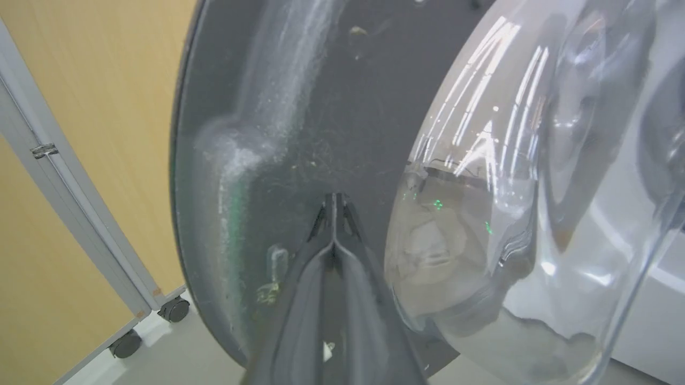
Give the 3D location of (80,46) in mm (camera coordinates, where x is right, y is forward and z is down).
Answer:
(-479, 453, -260)

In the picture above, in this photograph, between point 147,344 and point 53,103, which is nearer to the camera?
point 53,103

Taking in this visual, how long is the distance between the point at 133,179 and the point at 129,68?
0.239 metres

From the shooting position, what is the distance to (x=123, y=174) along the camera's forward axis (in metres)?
0.561

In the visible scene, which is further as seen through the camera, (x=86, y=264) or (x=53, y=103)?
(x=86, y=264)

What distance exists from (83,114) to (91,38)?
0.144 meters

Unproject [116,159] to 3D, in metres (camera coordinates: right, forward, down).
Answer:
(-0.477, 0.545, -0.057)

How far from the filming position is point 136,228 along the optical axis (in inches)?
23.93

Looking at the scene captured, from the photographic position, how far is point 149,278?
0.658m

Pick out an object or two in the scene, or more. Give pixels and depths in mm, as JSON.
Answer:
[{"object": "wood-coloured panel", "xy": [121, 143], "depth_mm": 544}]

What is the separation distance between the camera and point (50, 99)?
44.3 cm

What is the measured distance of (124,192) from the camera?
0.571 meters

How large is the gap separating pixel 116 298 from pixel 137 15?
639 mm

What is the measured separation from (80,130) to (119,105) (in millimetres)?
85

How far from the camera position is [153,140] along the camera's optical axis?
0.587 m

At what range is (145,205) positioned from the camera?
1.994ft

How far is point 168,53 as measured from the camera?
0.560 meters
